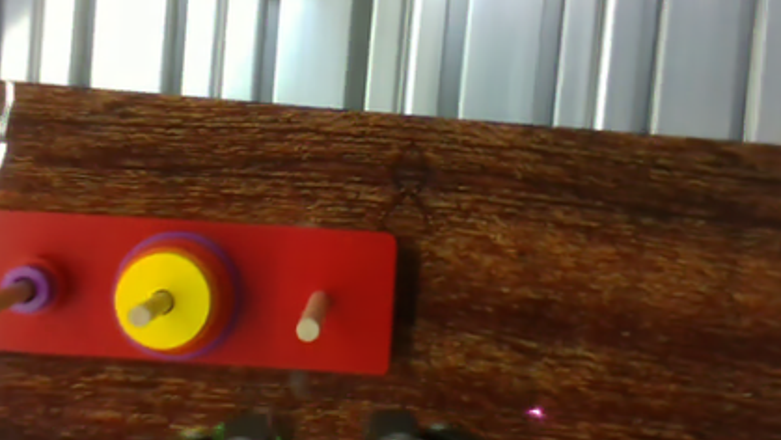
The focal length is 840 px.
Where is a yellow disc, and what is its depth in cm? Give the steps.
Pixel: (164, 271)
Edge pixels: (114, 301), (211, 301)
Size in the image = 211 - 114 = 97 px
Physical size ≈ 3.7 cm
Depth = focal length × physical size / size in the image = 840 × 3.7 / 97 = 32.0 cm
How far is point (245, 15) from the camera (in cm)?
35.4
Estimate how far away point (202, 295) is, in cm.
31.2
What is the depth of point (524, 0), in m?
0.347
